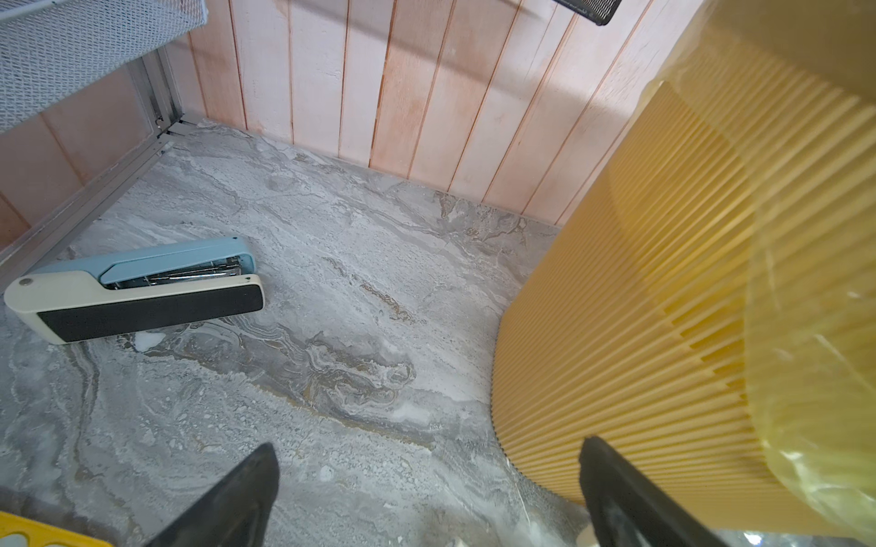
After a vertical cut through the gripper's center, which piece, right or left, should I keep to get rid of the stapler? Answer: Right.
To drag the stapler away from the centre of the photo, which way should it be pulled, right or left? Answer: Left.
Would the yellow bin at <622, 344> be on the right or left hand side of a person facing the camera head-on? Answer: Left.
